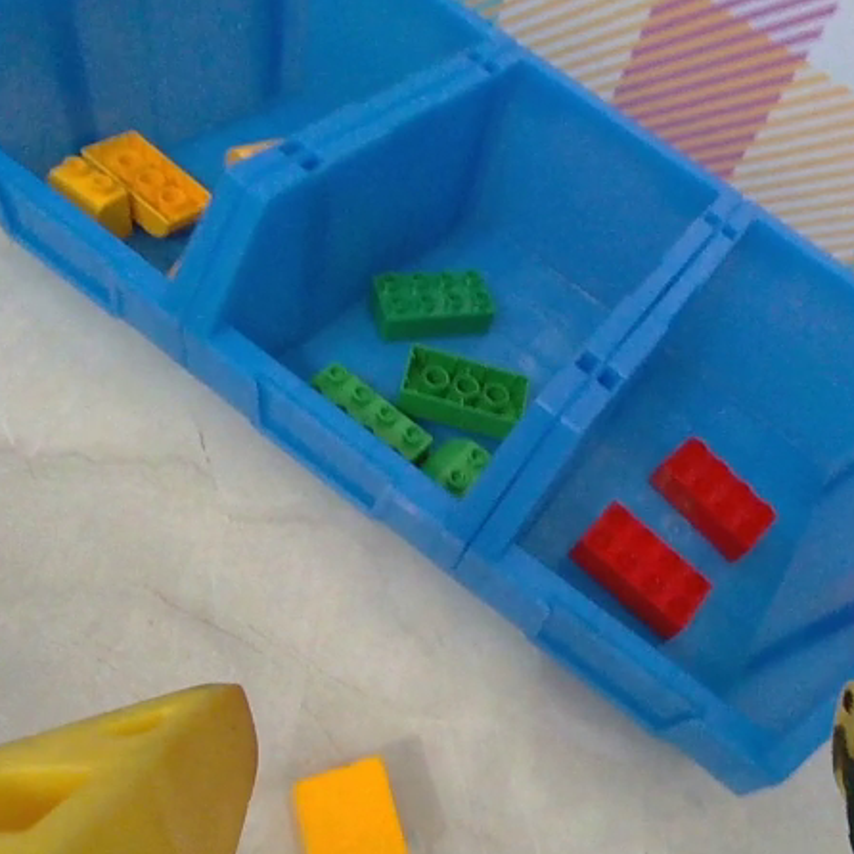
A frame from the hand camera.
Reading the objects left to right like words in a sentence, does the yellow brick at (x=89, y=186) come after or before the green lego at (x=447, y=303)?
Before
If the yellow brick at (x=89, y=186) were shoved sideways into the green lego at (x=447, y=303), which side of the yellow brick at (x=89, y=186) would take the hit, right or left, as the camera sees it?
Right
